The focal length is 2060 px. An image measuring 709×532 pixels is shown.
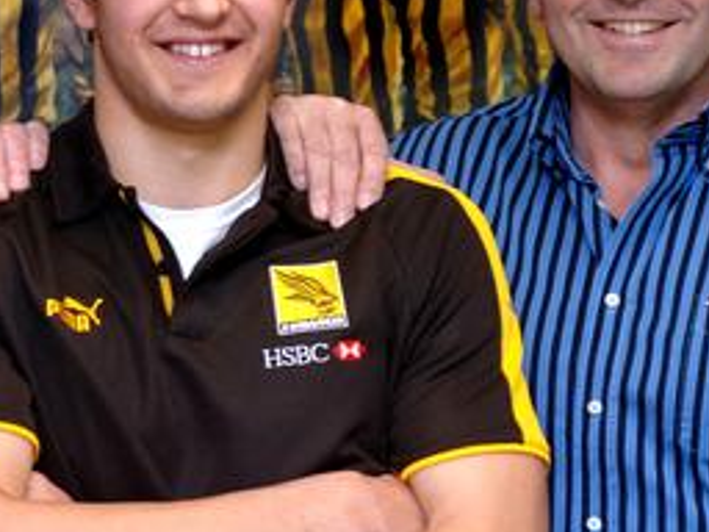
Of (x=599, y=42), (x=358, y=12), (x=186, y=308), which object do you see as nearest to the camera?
(x=186, y=308)

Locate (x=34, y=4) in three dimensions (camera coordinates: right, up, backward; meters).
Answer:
(-0.52, 0.42, -3.31)

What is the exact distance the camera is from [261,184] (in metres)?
1.90

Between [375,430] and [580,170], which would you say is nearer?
[375,430]

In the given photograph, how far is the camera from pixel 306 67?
337 cm

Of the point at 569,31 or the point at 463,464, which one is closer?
the point at 463,464

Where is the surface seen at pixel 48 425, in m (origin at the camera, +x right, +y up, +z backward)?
(-0.26, -0.14, -1.75)

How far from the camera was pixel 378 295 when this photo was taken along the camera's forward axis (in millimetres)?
1822

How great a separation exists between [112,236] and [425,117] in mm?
1608

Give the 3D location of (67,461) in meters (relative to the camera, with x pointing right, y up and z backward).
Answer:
(-0.24, -0.17, -1.74)

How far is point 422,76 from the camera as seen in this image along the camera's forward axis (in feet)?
11.1

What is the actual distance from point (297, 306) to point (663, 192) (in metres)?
0.49

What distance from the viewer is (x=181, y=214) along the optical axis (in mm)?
1855

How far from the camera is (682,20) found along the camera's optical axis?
208 cm

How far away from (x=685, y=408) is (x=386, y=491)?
1.34ft

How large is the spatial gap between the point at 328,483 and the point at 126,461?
0.17 metres

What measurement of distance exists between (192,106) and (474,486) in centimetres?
41

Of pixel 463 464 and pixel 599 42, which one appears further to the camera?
pixel 599 42

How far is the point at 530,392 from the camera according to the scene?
6.75 feet

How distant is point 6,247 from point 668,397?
668 millimetres

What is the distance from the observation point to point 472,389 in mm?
1808

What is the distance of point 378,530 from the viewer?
171 cm

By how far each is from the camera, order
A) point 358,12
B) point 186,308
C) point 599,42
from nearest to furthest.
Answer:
point 186,308 → point 599,42 → point 358,12
